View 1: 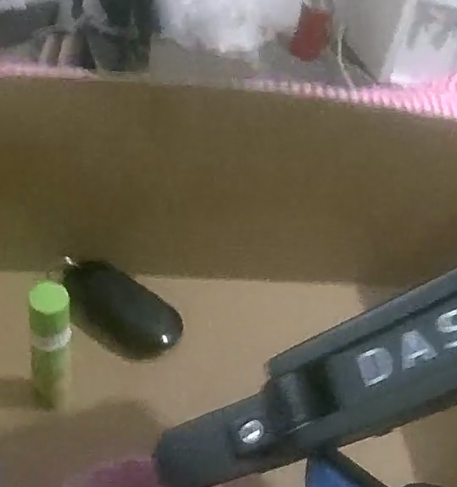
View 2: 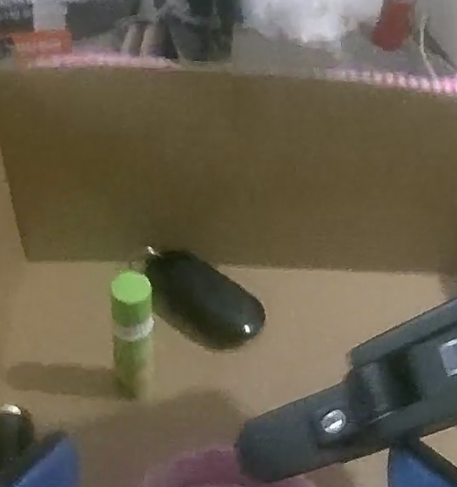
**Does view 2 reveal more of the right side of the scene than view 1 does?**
no

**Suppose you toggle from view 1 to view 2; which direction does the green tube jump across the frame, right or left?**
right

